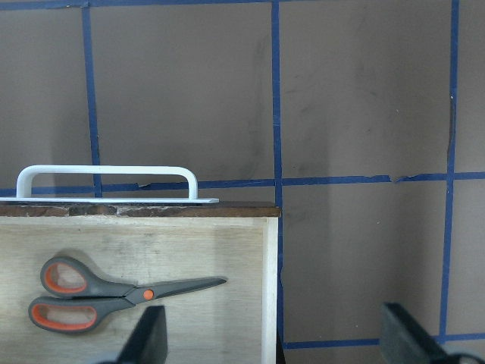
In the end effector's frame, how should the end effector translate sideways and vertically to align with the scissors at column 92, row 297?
Left: 17.0 cm, down: 8.0 cm
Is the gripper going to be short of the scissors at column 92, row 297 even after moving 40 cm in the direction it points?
Nope
